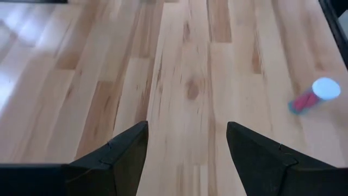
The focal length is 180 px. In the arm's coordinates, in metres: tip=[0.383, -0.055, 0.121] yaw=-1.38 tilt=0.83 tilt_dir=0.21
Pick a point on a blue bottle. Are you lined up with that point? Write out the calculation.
Blue bottle: pixel (314, 95)
Spot straight below the gripper: (186, 161)
Offset right in the image ≈ 0.154 m
Offset up in the image ≈ 0.067 m
Image right, in the arm's axes = (cos(yaw), sin(yaw)) = (cos(-1.38), sin(-1.38)) = (0.190, -0.982)
Image up, in the arm's axes = (-sin(yaw), cos(yaw)) = (0.982, 0.190)
Move = offset right × image right + offset up × image up = 0.154 × (0.190, -0.982) + 0.067 × (0.982, 0.190) = (0.095, -0.138) m
Target = tip + move = (0.383, -0.055) + (0.095, -0.138) = (0.478, -0.193) m
Length of the move = √(0.095² + (-0.138)²) = 0.168 m
Lined up (within 0.02 m)? 0.168 ≥ 0.02, so no
